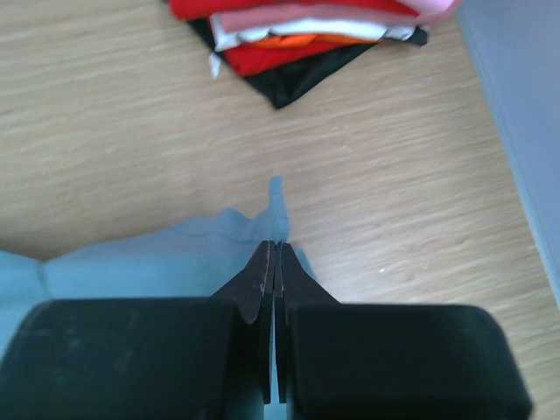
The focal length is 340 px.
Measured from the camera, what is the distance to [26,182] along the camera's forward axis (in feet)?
1.154

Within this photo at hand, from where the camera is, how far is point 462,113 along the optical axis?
0.398 m

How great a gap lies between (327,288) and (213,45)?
0.291 meters

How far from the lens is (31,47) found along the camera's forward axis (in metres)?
0.373

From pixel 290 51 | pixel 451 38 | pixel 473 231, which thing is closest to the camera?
pixel 290 51

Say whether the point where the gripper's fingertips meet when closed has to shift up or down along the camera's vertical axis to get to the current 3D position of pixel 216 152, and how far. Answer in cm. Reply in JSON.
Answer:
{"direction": "up", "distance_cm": 7.9}

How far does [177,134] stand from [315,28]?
177 millimetres

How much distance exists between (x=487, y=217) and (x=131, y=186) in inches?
15.39

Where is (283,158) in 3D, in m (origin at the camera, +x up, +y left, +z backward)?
(0.055, -0.003, -0.374)

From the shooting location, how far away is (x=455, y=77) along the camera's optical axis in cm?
40.4

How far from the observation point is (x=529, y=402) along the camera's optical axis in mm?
31

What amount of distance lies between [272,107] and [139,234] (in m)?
0.198

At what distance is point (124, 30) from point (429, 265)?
42.8 centimetres

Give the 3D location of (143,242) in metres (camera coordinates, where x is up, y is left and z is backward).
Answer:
(-0.034, 0.141, -0.348)

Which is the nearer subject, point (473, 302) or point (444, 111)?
point (473, 302)

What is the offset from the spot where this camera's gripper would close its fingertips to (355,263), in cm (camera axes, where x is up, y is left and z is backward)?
(-4.0, -8.2, -21.4)

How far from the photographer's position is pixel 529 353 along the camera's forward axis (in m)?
0.362

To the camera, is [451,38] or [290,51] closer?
[290,51]

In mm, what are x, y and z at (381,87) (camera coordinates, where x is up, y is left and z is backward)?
(141, -115, -395)

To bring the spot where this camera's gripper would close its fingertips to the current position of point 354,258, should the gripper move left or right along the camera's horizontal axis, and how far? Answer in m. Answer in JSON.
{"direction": "right", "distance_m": 0.081}

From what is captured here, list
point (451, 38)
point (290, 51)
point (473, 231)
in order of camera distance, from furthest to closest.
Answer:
point (451, 38), point (473, 231), point (290, 51)

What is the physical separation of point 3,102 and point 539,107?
0.577 m

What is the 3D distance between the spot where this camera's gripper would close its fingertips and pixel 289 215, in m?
0.216

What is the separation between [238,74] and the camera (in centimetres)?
37.0

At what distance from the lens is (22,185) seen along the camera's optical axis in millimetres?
351

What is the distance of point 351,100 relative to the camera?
39.0cm
